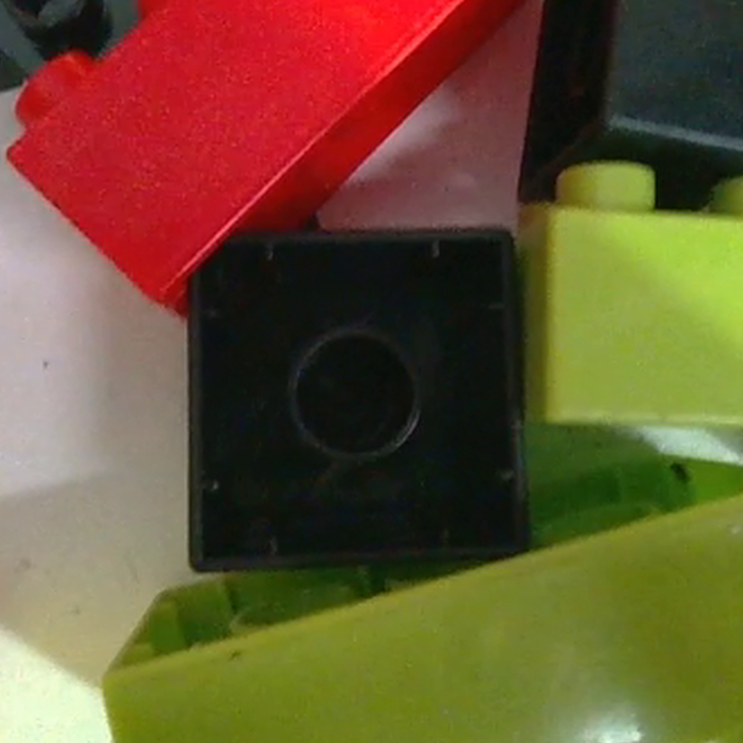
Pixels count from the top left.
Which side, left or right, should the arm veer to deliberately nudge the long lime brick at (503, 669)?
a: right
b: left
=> a
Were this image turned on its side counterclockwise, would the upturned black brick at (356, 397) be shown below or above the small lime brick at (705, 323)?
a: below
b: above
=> a
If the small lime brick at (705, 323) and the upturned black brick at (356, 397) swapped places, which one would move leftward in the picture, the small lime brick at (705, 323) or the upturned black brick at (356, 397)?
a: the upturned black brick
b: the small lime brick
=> b
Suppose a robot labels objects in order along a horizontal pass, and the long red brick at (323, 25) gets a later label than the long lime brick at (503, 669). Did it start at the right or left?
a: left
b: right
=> b
